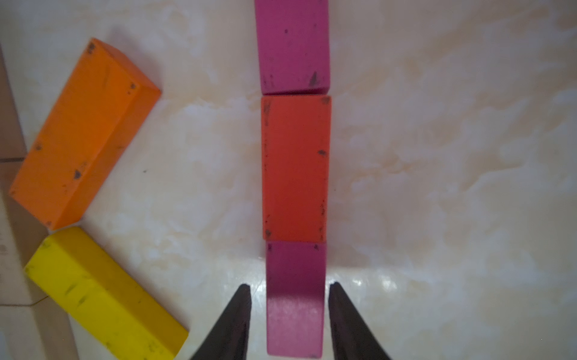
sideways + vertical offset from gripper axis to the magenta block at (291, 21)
right: 0.001 metres, then up: 0.105 metres
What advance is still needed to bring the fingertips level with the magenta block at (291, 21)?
0.036 metres
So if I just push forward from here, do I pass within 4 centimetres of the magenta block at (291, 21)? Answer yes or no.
no
